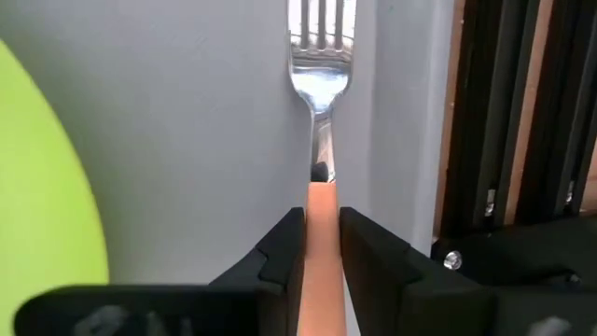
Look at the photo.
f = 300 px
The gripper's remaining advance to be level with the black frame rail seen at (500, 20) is 42 mm.
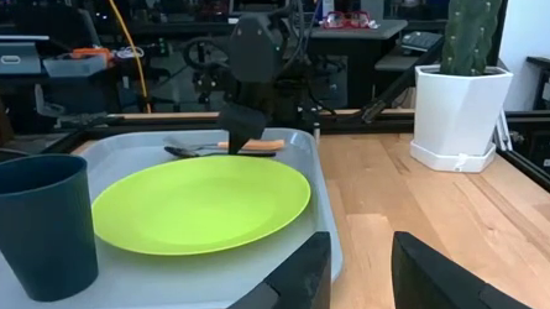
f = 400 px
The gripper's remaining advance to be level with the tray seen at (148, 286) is 201 mm.
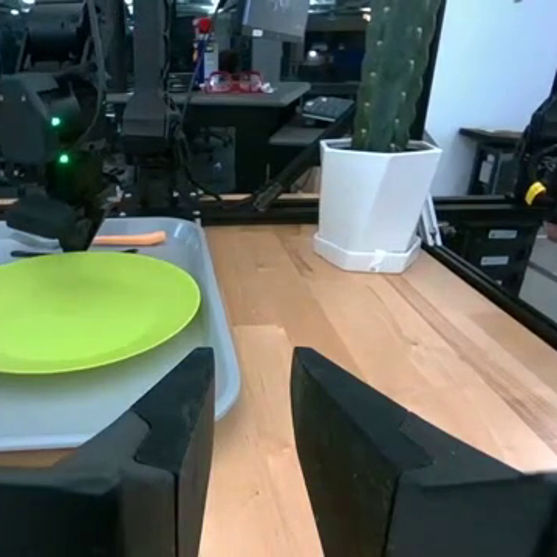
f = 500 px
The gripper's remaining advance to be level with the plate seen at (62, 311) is 350 mm.
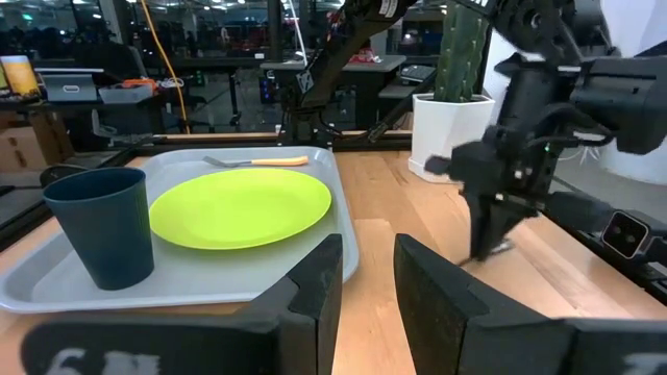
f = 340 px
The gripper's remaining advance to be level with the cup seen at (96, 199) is 168 mm.
